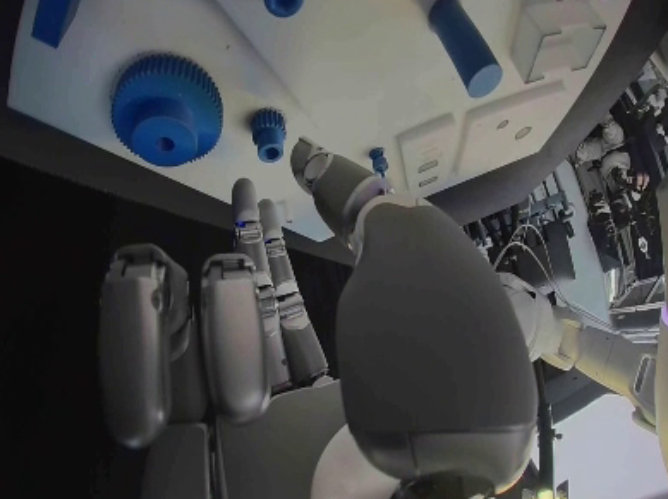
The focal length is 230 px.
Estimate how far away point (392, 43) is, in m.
0.092
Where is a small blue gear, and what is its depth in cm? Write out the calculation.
Pixel: (270, 131)
Endpoints: (253, 137), (286, 132)
Size in pixels = √((286 - 253)² + (137 - 132)²) = 33 px
Physical size ≈ 1.9 cm
Depth = focal length · physical size / size in pixels = 230 · 1.9 / 33 = 13.2 cm
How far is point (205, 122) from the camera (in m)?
0.104
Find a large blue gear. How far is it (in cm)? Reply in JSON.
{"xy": [167, 107], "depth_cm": 8.3}
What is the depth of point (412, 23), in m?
0.083
